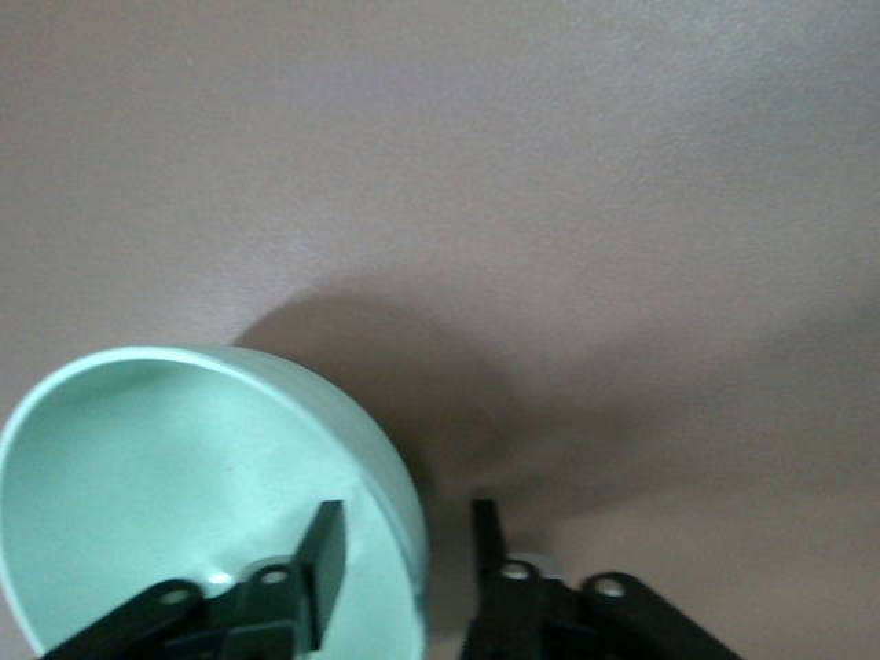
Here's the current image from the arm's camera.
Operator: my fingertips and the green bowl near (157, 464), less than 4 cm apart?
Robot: no
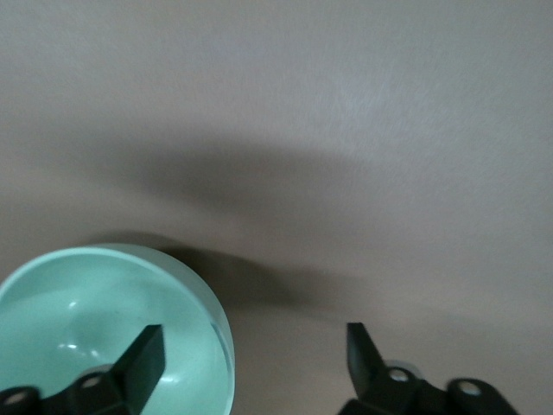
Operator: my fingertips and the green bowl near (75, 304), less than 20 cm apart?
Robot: yes
